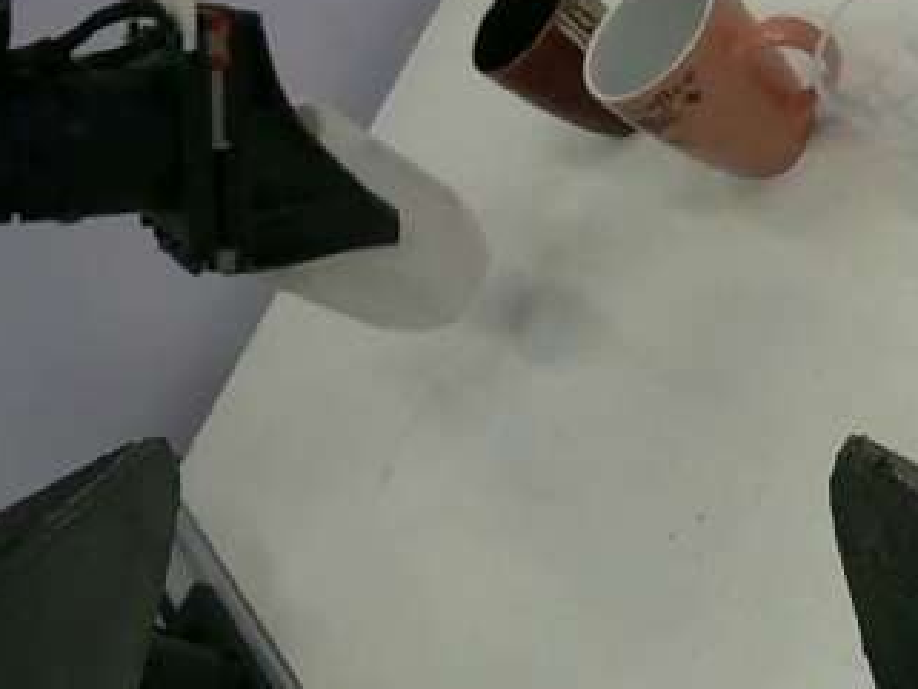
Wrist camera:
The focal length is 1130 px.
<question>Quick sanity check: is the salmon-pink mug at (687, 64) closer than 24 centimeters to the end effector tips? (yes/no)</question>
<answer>No.</answer>
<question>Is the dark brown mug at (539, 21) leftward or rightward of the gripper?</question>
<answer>Right.</answer>
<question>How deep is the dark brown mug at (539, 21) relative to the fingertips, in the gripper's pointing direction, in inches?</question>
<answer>About 15.2 inches.</answer>
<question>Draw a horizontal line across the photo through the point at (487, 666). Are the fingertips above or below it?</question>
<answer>Above.</answer>
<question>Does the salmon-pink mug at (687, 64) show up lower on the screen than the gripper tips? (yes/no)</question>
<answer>No.</answer>
